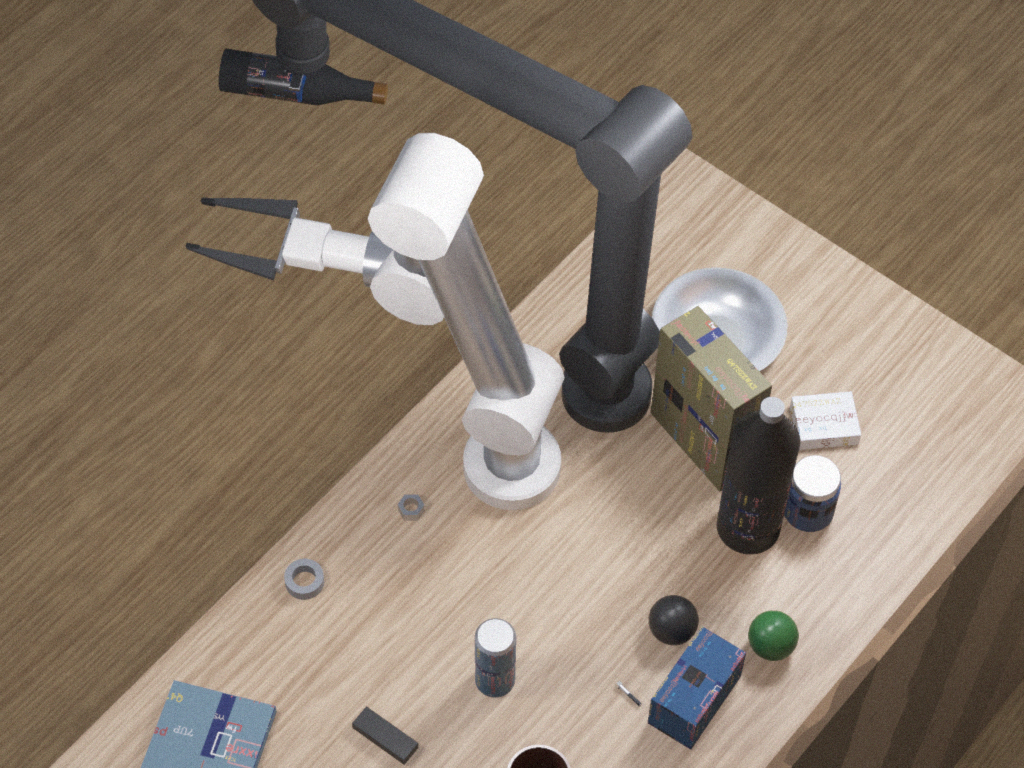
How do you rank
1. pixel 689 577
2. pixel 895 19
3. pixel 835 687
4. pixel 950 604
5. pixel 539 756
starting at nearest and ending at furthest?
pixel 835 687 < pixel 950 604 < pixel 539 756 < pixel 689 577 < pixel 895 19

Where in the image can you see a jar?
[813, 494]

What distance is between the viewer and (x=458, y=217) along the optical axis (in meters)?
2.686

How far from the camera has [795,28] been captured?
4.508 metres

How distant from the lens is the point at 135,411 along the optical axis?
13.181 ft

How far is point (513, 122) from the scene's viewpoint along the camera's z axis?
14.349 ft

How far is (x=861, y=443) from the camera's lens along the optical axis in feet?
10.504

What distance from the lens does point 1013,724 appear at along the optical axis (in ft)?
12.190

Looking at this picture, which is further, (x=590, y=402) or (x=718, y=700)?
(x=590, y=402)

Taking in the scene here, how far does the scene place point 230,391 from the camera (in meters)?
4.042

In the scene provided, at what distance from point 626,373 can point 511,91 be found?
48.9cm

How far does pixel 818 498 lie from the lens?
9.990ft

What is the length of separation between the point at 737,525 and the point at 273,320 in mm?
1335

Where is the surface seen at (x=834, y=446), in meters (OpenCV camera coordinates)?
(0.452, 0.088, 3.197)

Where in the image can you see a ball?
[673,620]

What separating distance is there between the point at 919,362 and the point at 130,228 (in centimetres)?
162.8

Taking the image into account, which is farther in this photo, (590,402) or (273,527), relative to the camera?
(273,527)

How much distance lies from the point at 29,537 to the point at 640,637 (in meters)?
1.305

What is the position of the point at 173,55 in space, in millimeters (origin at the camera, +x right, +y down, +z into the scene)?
(-661, -642, 4454)
